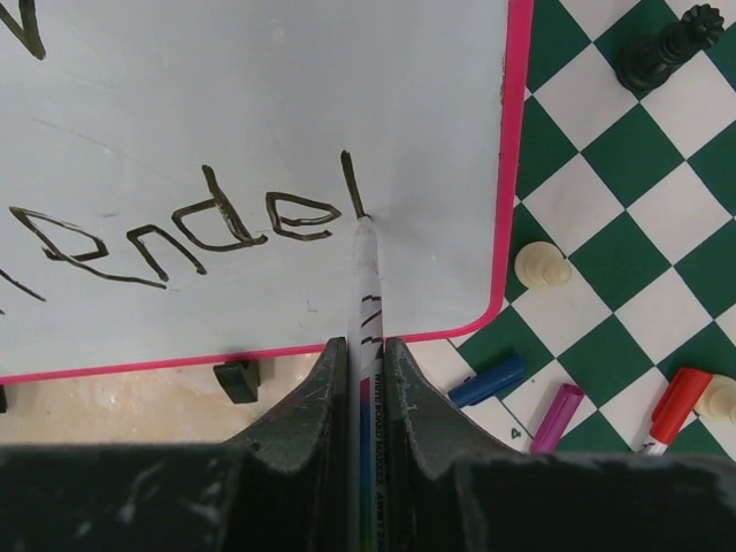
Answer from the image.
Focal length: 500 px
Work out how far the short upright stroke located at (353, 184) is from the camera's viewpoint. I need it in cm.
16.2 centimeters

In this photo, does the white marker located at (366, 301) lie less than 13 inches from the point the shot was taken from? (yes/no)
yes

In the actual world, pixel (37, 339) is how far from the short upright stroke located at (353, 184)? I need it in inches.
7.0 inches

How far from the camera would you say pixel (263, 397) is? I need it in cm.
27.6 centimeters

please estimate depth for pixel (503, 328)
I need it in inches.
10.1 inches

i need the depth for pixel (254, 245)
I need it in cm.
18.4 centimeters

